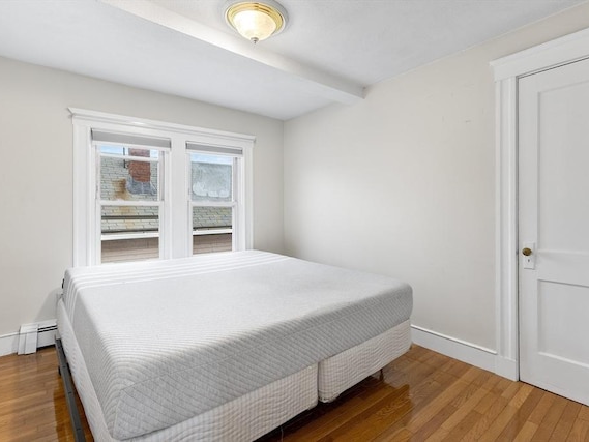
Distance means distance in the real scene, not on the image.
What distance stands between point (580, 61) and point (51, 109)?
410cm

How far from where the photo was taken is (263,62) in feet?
8.10

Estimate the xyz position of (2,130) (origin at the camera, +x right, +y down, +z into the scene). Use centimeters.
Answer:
(-244, -75, 260)

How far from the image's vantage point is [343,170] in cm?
350

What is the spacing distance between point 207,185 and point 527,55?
3303mm

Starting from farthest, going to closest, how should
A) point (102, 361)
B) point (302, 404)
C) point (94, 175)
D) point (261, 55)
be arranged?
point (94, 175), point (261, 55), point (302, 404), point (102, 361)

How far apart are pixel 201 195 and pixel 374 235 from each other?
2124 millimetres

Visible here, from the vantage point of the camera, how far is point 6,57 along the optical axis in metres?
2.60

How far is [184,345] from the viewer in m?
1.25

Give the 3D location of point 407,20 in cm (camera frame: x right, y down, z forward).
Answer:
(78, -138, 208)

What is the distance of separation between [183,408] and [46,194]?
2.60 m

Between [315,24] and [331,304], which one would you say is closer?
[331,304]

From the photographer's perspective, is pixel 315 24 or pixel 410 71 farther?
pixel 410 71

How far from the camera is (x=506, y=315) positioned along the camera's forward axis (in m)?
2.21

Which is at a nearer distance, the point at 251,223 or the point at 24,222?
the point at 24,222

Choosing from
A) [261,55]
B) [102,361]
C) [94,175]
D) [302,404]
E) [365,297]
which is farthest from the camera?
[94,175]

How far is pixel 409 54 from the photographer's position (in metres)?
2.53

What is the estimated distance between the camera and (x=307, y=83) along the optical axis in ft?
9.26

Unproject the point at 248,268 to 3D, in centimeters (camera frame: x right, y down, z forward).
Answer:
(-41, 43, 275)

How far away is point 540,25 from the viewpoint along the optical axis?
2042 mm

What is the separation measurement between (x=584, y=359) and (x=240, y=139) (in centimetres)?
378

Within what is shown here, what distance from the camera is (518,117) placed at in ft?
7.02

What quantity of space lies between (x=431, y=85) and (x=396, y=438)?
2.65 m
